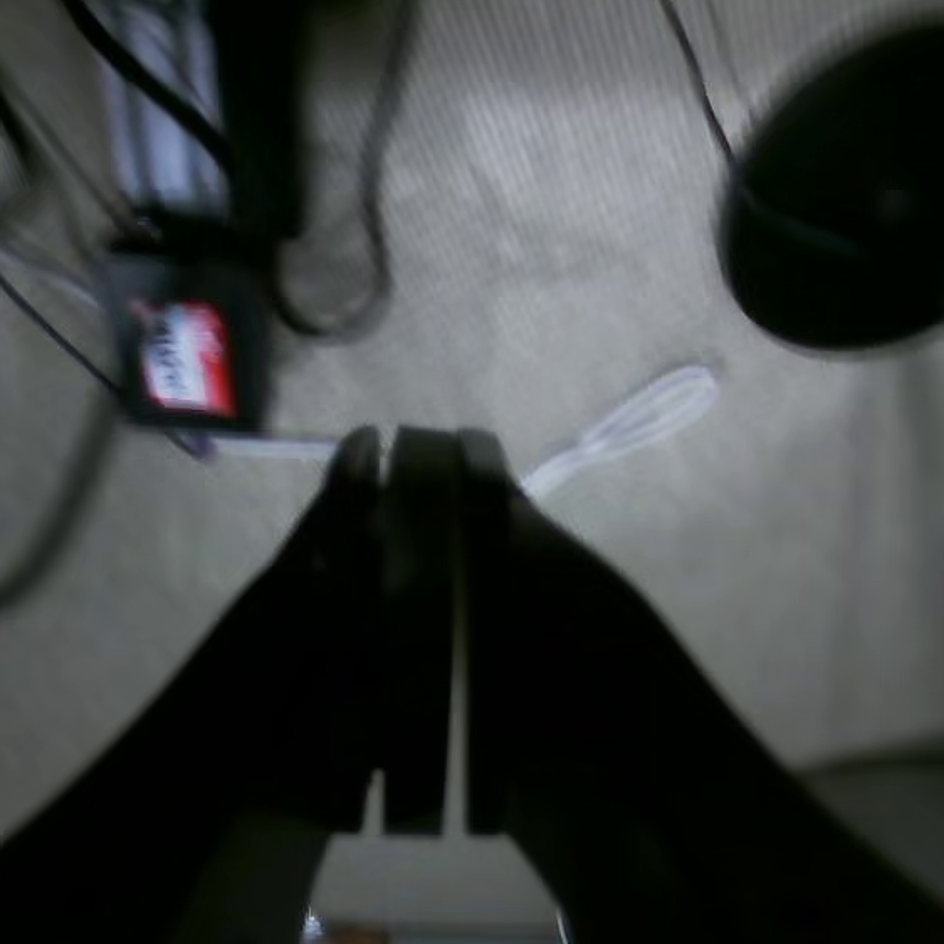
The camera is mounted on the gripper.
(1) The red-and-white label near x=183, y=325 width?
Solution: 2.1 in
